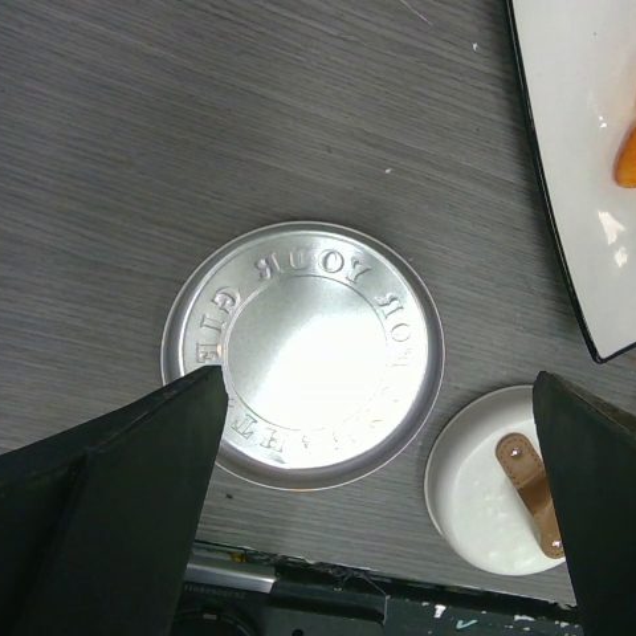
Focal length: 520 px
Q1. Camera-to-plate at (590,56) range (cm)?
A1. around 24.8 centimetres

Q2. lateral delta fingertips to the brown strap
Report lengths in cm.
A2. right: 7.4 centimetres

Q3. My fingers vs the small round dish at (475,506): how far apart, left to right (cm)?
A3. right: 4.9 centimetres

Q4. How far does the TCP still need to travel forward to reach the level of the small round dish at (475,506) (cm)?
A4. around 1.6 centimetres

